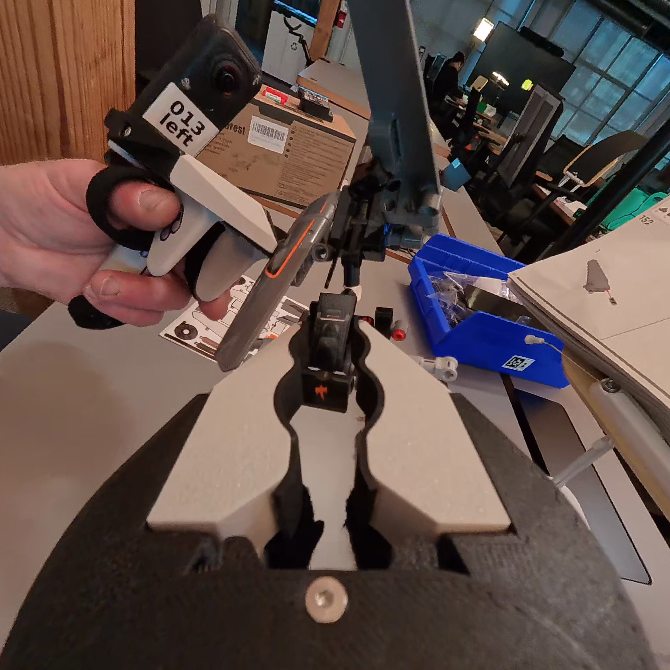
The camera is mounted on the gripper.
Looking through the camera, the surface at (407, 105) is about 0.106m away.
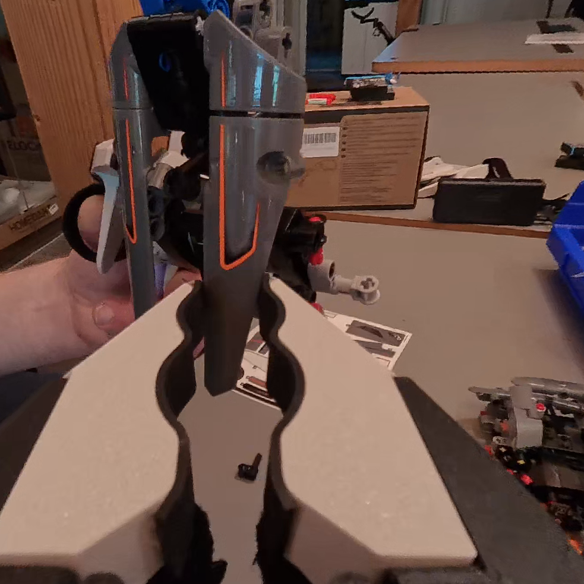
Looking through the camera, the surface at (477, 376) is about 0.460m away.
